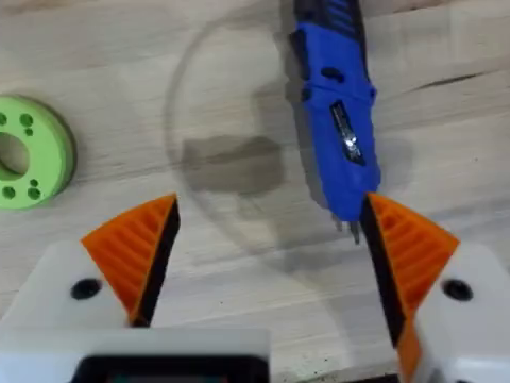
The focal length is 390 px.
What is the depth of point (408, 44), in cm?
30.8
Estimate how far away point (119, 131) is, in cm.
31.7
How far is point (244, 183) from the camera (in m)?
0.333
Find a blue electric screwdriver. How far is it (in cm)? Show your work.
Location: (328, 36)
Edge pixels: (308, 114), (372, 102)
Size in the image = √((372 − 308)² + (114 − 102)²) = 65 px
True size ≈ 4.8 cm
Distance from the camera = focal length × true size / size in the image = 390 × 4.8 / 65 = 28.8 cm
